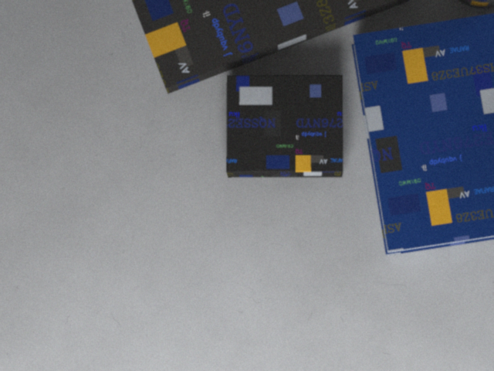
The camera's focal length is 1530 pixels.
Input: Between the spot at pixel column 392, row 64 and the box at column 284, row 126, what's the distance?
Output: around 9.6 centimetres
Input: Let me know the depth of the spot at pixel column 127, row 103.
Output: around 121.4 centimetres
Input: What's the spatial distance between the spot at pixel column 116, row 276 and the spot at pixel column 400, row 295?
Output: around 22.2 centimetres
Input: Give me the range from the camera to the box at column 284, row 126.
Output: around 117.8 centimetres
